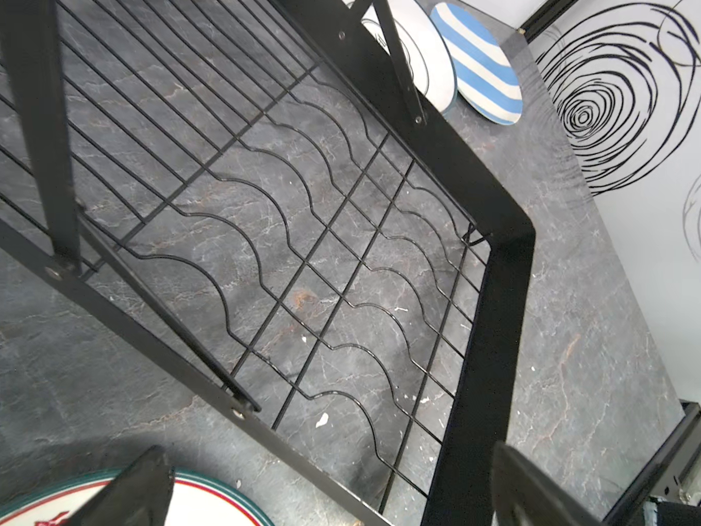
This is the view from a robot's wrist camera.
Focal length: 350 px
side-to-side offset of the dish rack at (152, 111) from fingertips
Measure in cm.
12.3 centimeters to the left to line up with the dish rack at (152, 111).

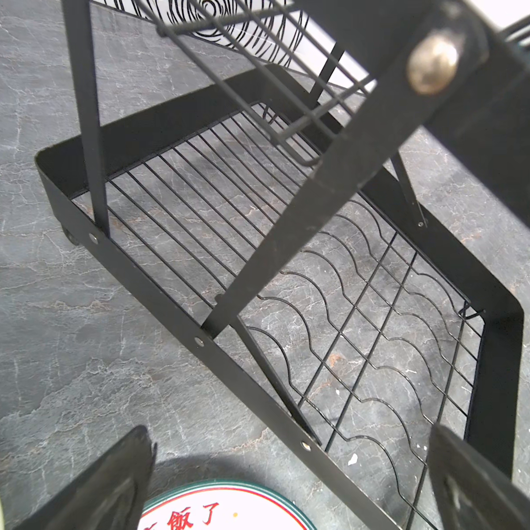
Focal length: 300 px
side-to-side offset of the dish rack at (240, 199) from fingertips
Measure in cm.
5.7 centimeters to the left to line up with the dish rack at (240, 199).

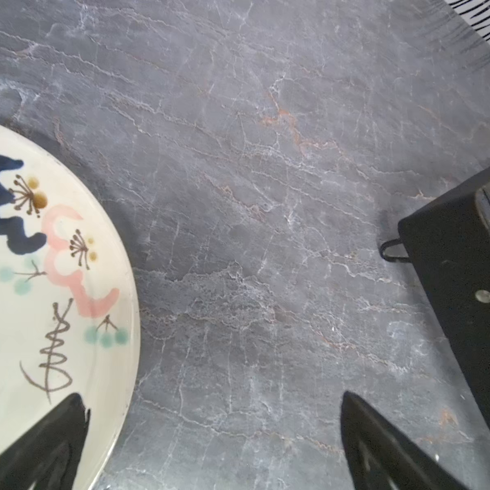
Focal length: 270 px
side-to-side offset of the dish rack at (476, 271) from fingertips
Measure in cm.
16.2 centimeters to the right to line up with the dish rack at (476, 271).

